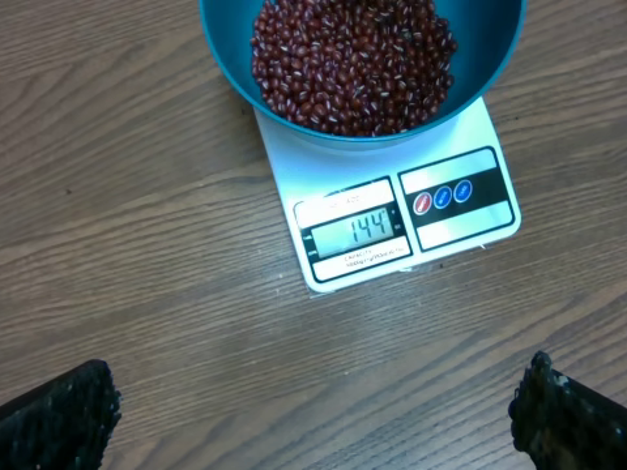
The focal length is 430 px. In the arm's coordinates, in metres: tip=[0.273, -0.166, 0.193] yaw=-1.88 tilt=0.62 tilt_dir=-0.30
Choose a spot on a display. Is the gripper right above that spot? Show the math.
Display: pixel (362, 229)
Going straight down, the gripper lands at: (322, 331)
Offset right in the picture ≈ 0.026 m
Offset up in the picture ≈ 0.068 m
Picture right, in the arm's axes = (cos(yaw), sin(yaw)) = (cos(-1.88), sin(-1.88)) = (-0.304, -0.953)
Picture up, in the arm's axes = (-sin(yaw), cos(yaw)) = (0.953, -0.304)
Move = offset right × picture right + offset up × picture up = 0.026 × (-0.304, -0.953) + 0.068 × (0.953, -0.304) = (0.057, -0.045) m
New position = tip + move = (0.273, -0.166) + (0.057, -0.045) = (0.330, -0.211) m
Length of the move = √(0.057² + (-0.045)²) = 0.073 m
Lined up (within 0.02 m)? 0.073 ≥ 0.02, so no
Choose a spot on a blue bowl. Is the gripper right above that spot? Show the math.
Blue bowl: pixel (486, 20)
Going straight down, the gripper lands at: (322, 331)
Offset right in the picture ≈ 0.090 m
Offset up in the picture ≈ 0.176 m
Picture right, in the arm's axes = (cos(yaw), sin(yaw)) = (cos(-1.88), sin(-1.88)) = (-0.304, -0.953)
Picture up, in the arm's axes = (-sin(yaw), cos(yaw)) = (0.953, -0.304)
Move = offset right × picture right + offset up × picture up = 0.090 × (-0.304, -0.953) + 0.176 × (0.953, -0.304) = (0.140, -0.139) m
New position = tip + move = (0.273, -0.166) + (0.140, -0.139) = (0.413, -0.305) m
Length of the move = √(0.140² + (-0.139)²) = 0.197 m
Lined up (within 0.02 m)? 0.197 ≥ 0.02, so no
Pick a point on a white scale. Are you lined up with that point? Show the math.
White scale: pixel (408, 203)
Going straight down, the gripper lands at: (322, 331)
Offset right in the picture ≈ 0.056 m
Offset up in the picture ≈ 0.086 m
Picture right, in the arm's axes = (cos(yaw), sin(yaw)) = (cos(-1.88), sin(-1.88)) = (-0.304, -0.953)
Picture up, in the arm's axes = (-sin(yaw), cos(yaw)) = (0.953, -0.304)
Move = offset right × picture right + offset up × picture up = 0.056 × (-0.304, -0.953) + 0.086 × (0.953, -0.304) = (0.065, -0.080) m
New position = tip + move = (0.273, -0.166) + (0.065, -0.080) = (0.338, -0.246) m
Length of the move = √(0.065² + (-0.080)²) = 0.103 m
Lined up (within 0.02 m)? 0.103 ≥ 0.02, so no
